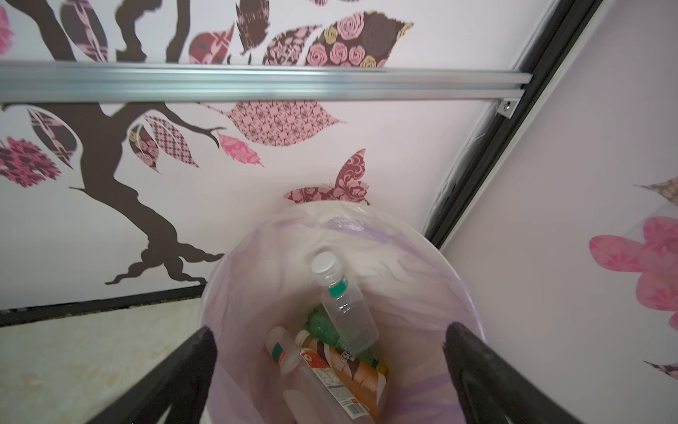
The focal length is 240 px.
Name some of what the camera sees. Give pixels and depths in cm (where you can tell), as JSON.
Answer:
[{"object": "clear bottle", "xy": [344, 315]}, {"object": "green bottle", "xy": [319, 325], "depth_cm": 39.2}, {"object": "lilac liner", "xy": [257, 293]}]

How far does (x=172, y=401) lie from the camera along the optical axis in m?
0.07

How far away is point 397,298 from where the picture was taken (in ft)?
1.15

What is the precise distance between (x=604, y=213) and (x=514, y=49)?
0.782ft

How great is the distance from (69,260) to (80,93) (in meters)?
0.37

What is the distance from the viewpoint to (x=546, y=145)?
358 millimetres

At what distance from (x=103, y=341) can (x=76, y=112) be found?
15.53 inches

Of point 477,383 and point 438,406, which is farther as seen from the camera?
point 438,406

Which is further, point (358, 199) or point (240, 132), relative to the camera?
point (358, 199)

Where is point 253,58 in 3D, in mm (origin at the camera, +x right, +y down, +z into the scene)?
(-93, -164, 291)

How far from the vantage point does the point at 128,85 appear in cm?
25.4

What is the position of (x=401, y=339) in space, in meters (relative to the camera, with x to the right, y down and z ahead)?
(0.106, 0.190, 0.348)

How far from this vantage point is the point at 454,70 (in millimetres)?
344

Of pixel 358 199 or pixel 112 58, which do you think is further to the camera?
pixel 358 199

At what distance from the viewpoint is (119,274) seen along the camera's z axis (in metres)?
0.49

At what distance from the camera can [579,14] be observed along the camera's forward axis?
294mm

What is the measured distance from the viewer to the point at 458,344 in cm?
8.6

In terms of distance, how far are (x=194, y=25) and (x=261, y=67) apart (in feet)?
0.25
